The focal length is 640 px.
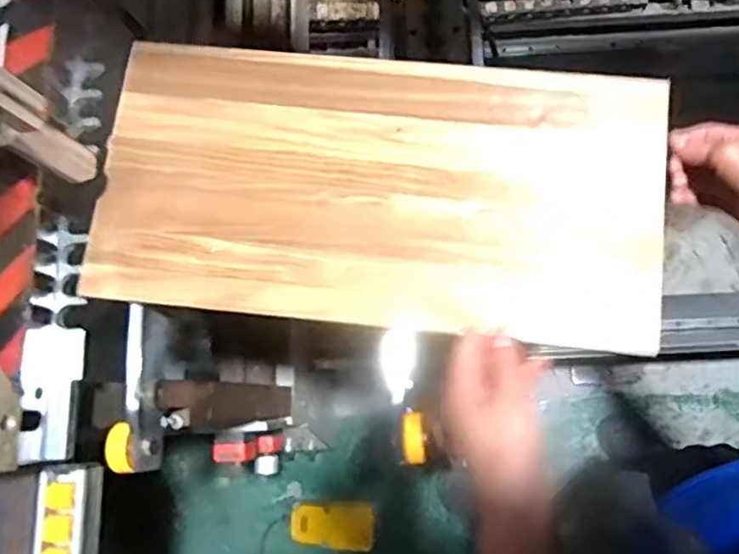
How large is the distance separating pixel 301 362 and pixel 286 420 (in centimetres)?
17.2

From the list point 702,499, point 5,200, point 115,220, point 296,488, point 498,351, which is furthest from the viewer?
point 296,488

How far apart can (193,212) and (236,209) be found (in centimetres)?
4.2

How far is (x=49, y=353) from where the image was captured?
65.4cm

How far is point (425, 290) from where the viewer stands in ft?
1.977

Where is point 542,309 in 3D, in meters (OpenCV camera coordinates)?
(0.165, 0.031, 0.590)

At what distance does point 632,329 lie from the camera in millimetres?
568

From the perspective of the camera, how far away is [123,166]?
0.670 meters

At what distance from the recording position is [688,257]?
1484mm

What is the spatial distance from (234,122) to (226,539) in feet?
3.510

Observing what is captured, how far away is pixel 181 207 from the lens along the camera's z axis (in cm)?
65.0

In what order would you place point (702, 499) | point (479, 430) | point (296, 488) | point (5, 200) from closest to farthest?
point (479, 430), point (702, 499), point (5, 200), point (296, 488)

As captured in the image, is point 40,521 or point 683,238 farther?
point 683,238

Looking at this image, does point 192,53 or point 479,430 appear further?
point 192,53

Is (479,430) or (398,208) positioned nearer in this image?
(479,430)

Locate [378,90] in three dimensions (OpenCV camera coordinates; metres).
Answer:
(0.011, -0.190, 0.648)

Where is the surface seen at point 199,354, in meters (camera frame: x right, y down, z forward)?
(-0.326, 0.151, 1.296)

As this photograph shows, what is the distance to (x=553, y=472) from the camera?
136.0 centimetres

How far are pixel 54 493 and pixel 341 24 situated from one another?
1.243 metres

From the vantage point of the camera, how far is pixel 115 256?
0.649 metres

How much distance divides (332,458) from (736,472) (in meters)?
1.037

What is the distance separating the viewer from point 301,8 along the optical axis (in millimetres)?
1384
